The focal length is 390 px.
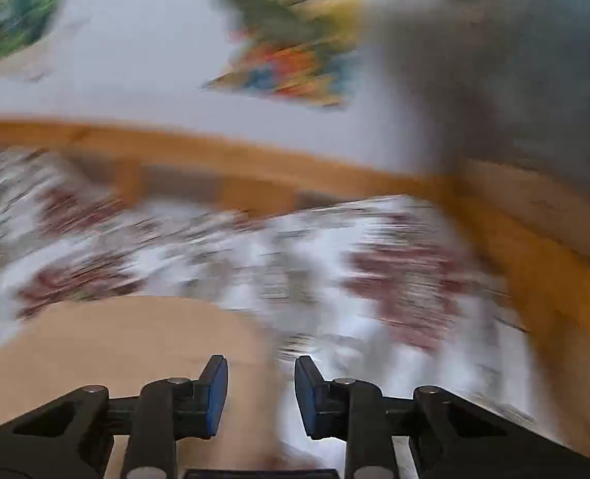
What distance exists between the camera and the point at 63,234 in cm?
49.2

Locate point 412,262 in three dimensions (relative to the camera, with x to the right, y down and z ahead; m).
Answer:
(0.130, 0.024, 0.416)

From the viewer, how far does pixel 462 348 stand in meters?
0.350

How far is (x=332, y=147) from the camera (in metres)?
0.662

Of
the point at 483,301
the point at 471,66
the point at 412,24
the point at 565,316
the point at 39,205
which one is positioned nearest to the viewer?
the point at 565,316

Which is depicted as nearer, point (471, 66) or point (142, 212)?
point (471, 66)

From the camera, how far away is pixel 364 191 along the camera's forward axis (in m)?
0.610

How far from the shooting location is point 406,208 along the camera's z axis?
49.1 cm

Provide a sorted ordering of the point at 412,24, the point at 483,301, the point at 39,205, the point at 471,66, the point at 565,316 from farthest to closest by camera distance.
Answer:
the point at 412,24, the point at 39,205, the point at 471,66, the point at 483,301, the point at 565,316

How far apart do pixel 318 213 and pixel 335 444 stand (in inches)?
13.79

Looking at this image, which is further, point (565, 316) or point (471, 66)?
point (471, 66)

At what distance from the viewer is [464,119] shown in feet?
2.085

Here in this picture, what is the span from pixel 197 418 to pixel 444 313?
1.133 feet

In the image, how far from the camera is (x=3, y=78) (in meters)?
0.606

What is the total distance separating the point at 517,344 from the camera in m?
0.314

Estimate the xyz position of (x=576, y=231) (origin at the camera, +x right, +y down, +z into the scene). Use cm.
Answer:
(29.2, -1.5, 32.2)

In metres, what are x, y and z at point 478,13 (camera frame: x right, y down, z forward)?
(0.227, -0.277, 0.373)

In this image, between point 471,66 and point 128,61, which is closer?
point 471,66

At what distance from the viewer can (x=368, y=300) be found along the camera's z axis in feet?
1.229

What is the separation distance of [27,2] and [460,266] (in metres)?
0.944

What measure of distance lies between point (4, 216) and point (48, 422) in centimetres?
58.1

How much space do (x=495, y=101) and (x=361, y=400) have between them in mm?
451

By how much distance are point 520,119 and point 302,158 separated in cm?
33.7
